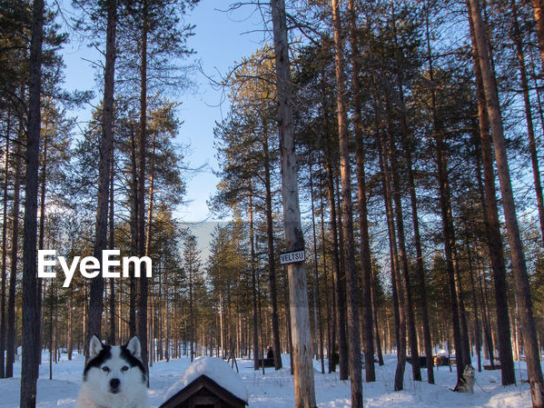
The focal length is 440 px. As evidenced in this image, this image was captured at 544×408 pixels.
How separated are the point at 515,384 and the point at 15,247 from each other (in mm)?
20820

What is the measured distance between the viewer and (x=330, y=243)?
22737 millimetres

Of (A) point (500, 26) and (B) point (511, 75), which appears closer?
(A) point (500, 26)

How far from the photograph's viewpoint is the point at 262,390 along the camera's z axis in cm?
1783

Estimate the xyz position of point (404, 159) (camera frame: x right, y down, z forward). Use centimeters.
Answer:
(488, -156, 1923)

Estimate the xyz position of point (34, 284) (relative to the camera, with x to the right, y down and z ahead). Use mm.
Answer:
(-5494, 1839, 9140)

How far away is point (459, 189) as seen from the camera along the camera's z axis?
775 inches

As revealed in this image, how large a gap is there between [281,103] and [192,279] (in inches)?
1332

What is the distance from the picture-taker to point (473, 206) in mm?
20788

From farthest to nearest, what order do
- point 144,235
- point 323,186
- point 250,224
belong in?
point 250,224
point 323,186
point 144,235

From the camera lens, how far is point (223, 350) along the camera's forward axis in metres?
53.3

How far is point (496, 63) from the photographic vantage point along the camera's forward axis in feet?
41.7

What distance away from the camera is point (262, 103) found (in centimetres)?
1831

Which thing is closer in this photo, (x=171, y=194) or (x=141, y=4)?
(x=141, y=4)

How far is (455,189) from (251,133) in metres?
8.97

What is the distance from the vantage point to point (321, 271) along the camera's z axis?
122 ft

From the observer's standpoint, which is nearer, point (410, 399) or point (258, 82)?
point (410, 399)

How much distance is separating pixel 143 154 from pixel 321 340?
19577mm

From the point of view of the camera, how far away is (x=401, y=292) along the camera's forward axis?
21.1m

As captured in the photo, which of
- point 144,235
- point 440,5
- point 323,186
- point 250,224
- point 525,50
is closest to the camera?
point 440,5

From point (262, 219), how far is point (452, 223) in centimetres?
1121

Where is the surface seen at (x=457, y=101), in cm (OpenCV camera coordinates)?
(436, -241, 1265)

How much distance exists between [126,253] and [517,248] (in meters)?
18.0
